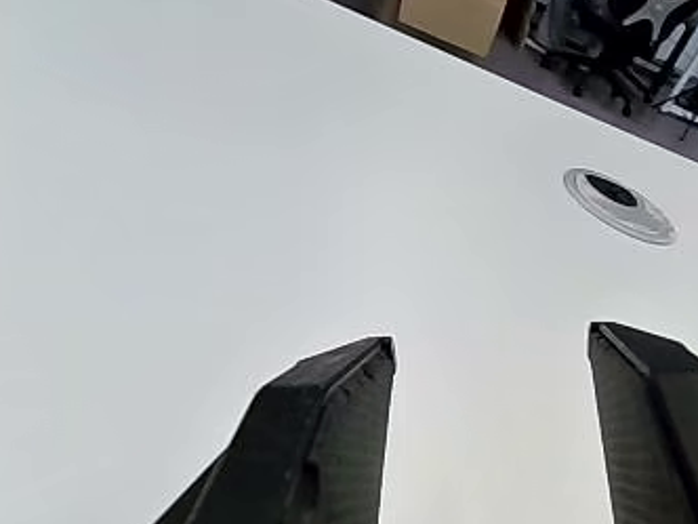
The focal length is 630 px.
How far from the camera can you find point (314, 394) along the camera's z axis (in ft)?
0.24

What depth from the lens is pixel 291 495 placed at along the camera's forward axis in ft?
0.20

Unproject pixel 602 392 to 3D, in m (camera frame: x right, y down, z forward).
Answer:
(0.036, 0.018, 0.086)

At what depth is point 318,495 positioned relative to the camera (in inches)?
2.55

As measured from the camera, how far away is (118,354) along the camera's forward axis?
0.604ft

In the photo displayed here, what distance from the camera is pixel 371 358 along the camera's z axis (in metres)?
0.09

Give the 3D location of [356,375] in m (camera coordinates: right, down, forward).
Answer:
(0.001, 0.014, 0.080)

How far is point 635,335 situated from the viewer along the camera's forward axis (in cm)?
8.2

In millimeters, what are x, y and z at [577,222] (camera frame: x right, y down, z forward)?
(134, -24, 363)

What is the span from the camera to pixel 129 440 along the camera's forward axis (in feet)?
0.53

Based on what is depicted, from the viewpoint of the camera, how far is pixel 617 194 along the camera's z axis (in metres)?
0.42

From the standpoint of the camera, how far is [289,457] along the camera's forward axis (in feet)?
0.21
